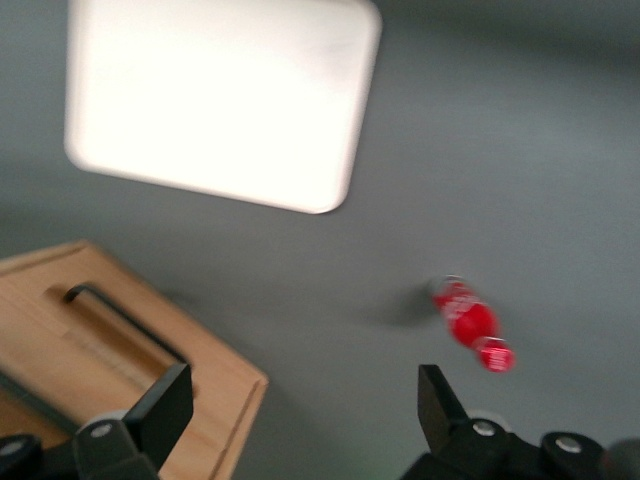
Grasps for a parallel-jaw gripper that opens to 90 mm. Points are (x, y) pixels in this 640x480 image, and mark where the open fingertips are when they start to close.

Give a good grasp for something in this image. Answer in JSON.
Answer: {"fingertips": [[465, 352], [507, 333]]}

